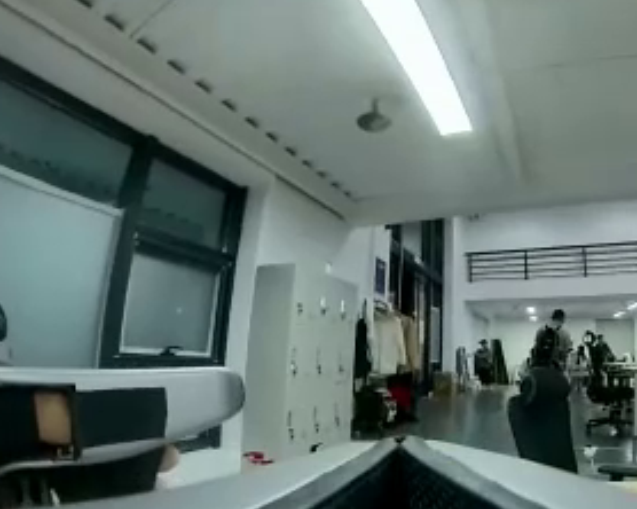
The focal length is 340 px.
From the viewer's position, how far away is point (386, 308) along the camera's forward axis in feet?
12.880

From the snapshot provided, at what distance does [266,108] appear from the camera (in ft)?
8.015

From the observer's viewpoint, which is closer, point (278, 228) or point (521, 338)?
point (278, 228)

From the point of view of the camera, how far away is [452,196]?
10.156 feet

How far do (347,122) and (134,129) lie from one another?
150.7cm

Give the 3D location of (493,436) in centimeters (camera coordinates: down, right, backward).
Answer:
(197.7, 180.3, -310.9)

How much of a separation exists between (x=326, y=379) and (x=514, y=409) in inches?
62.94

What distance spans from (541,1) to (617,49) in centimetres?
55.1

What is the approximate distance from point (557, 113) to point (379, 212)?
79.58 inches

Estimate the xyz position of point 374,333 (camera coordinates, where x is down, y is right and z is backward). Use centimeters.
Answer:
(86.7, 59.5, -369.9)

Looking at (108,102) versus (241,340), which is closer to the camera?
(108,102)

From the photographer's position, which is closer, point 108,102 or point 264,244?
point 108,102

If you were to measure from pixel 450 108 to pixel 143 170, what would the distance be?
6.510 feet

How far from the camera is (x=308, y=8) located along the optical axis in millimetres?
1580

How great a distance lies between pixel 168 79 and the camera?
208.7cm

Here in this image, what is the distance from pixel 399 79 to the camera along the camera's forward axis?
195.6 cm

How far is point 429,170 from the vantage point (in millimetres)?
2934

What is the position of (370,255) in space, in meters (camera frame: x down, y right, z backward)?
(0.013, 0.622, -4.220)

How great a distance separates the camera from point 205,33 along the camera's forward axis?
1814mm

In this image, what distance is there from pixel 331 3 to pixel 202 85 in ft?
3.651

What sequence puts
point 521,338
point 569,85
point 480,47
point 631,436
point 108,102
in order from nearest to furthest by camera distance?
point 480,47 < point 569,85 < point 108,102 < point 631,436 < point 521,338

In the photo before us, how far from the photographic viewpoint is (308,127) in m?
2.598

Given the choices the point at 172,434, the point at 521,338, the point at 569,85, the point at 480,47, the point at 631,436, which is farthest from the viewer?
the point at 521,338
